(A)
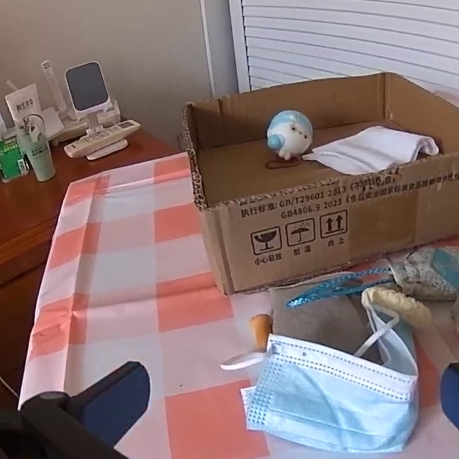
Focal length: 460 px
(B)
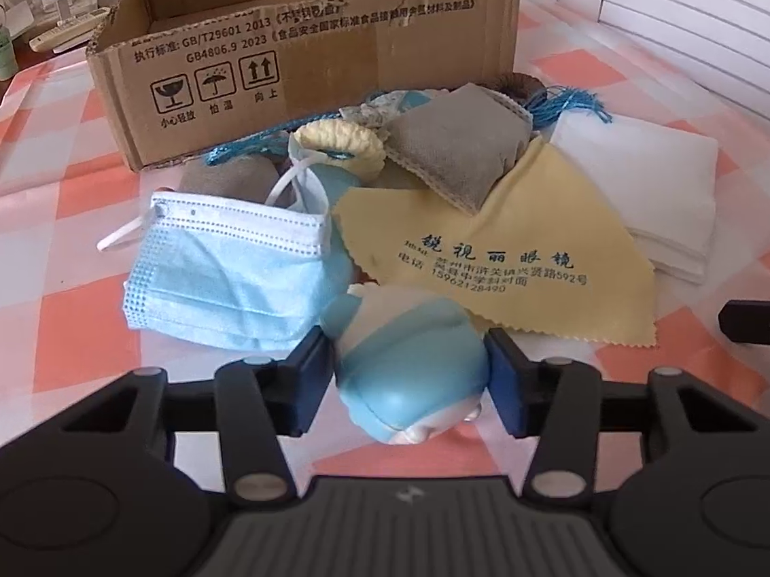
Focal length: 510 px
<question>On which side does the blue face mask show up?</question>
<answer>left</answer>
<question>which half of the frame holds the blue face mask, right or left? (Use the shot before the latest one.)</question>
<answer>right</answer>
